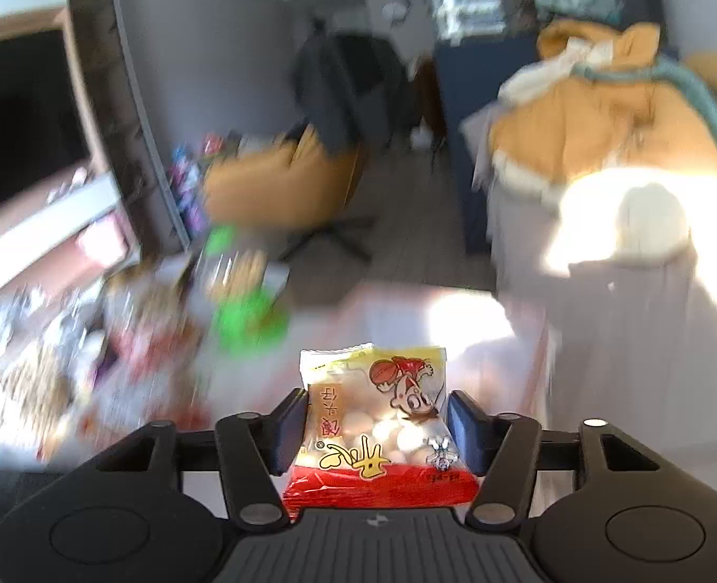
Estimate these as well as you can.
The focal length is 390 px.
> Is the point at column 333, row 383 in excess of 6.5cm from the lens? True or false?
True
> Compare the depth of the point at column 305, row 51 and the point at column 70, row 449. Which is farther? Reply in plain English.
For the point at column 305, row 51 versus the point at column 70, row 449, the deeper object is the point at column 305, row 51.
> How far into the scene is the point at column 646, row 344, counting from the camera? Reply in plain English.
From the viewpoint of this photo, the point at column 646, row 344 is 42.3cm away.
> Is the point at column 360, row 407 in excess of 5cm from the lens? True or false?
True
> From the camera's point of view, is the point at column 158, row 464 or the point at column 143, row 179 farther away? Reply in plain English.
Of the two, the point at column 143, row 179 and the point at column 158, row 464, the farther is the point at column 143, row 179.
